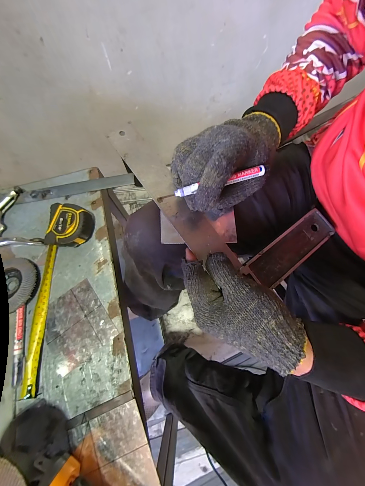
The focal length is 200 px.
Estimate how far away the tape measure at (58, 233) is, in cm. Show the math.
Edges: (74, 204), (34, 398)
True size ≈ 31.8 cm
Apparent size = √((74 - 34)² + (398 - 204)²) = 198 px
Distance from the camera = focal length × true size / apparent size = 200 × 31.8 / 198 = 32.1 cm
